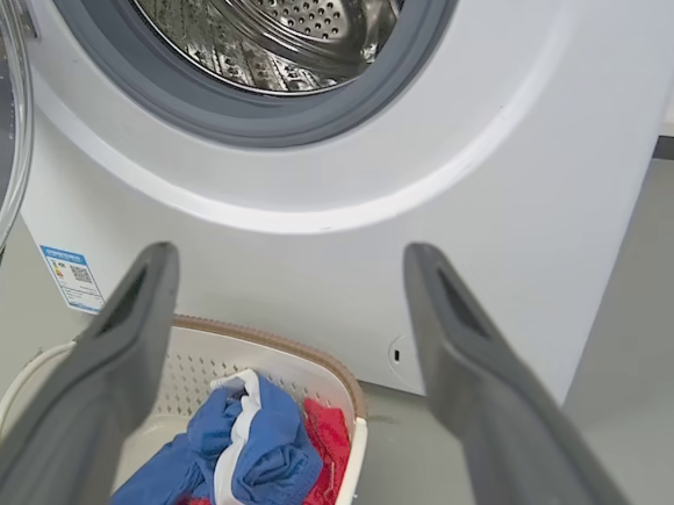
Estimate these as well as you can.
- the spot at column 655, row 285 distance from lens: 0.797 m
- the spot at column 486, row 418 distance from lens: 0.086 m
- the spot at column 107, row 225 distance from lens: 0.606 m
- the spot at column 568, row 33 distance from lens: 0.358 m
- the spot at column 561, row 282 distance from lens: 0.484 m
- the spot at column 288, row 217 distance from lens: 0.536 m
